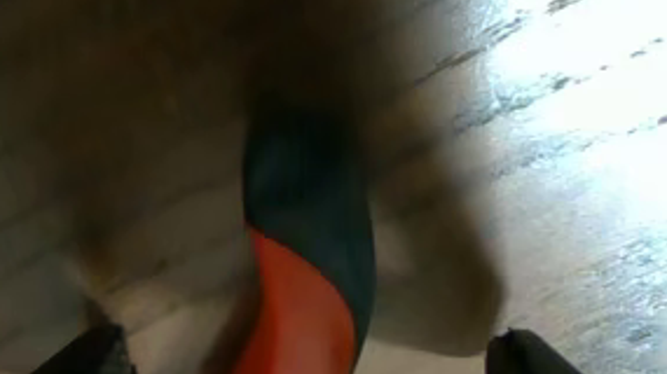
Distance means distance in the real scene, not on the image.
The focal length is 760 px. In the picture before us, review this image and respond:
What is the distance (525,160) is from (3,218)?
0.058m

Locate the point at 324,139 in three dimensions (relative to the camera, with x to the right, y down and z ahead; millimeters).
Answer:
(-1, -5, 76)

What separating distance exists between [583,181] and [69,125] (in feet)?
0.186

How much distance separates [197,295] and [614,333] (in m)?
0.055

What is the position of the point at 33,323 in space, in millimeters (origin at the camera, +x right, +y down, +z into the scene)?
(-36, 16, 93)

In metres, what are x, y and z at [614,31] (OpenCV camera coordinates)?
(0.028, -0.016, 0.076)

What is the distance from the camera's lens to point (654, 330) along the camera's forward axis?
0.105 metres

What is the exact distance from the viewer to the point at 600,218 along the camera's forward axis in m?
0.092

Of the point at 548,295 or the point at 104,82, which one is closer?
the point at 104,82

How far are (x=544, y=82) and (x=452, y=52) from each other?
0.035ft

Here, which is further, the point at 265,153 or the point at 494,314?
the point at 494,314

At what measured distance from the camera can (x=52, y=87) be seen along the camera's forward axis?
0.073 metres

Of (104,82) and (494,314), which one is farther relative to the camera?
(494,314)

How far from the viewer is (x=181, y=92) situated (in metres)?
0.075

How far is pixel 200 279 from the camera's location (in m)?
0.091

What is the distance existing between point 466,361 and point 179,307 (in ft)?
0.129

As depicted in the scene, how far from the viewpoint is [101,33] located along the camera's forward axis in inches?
2.75

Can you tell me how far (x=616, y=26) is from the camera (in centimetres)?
7.6

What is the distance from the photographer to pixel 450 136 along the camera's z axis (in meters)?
0.082

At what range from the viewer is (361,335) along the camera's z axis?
8.3cm
